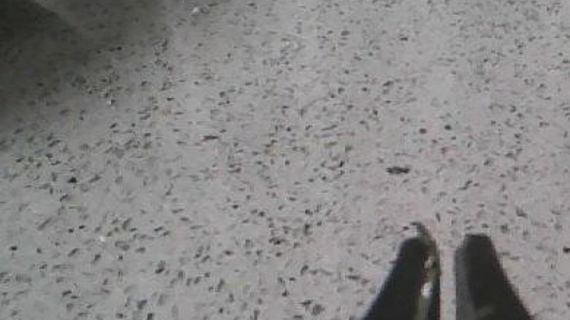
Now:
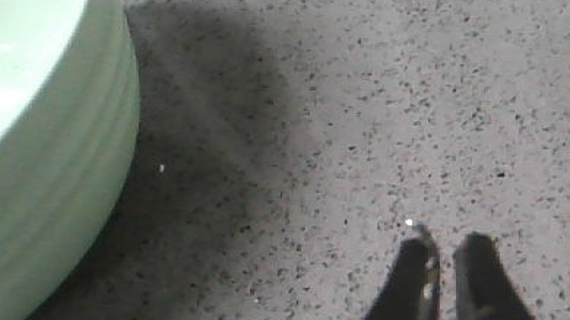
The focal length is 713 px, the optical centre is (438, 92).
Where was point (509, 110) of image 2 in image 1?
out of view
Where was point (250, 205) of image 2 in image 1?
[127, 32]
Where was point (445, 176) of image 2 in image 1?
[345, 33]
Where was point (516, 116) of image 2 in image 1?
[428, 1]
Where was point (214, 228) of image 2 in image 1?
[80, 45]
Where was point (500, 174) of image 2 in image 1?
[402, 38]
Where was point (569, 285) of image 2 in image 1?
[456, 120]
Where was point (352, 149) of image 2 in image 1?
[252, 5]
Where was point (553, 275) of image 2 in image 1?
[441, 112]
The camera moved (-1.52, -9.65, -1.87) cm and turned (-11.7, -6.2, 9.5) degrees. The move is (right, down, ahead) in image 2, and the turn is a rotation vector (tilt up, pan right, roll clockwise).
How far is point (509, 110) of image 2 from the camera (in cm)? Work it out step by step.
Match in image 1: out of view, so can't triangulate
Depth by eye ~ 27.2 cm
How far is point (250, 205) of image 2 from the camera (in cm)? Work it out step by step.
Match in image 1: (127, 32)
Lens distortion: small
Corrected for the turn = (127, 32) rotated by (11.7, 6.2, -9.5) degrees = (189, -67)
Parallax in y = -67 - 205 = -272 px
Pixels from centre = -67 - 92 = -159 px
Depth = (focal length * move down - pixels from centre * move ahead) / parallax = (713 * (-9.65) - (-159) * (-1.87)) / (-272) = (-6880.45 - 297.33) / (-272) = -7177.78 / (-272) = 26.4 cm
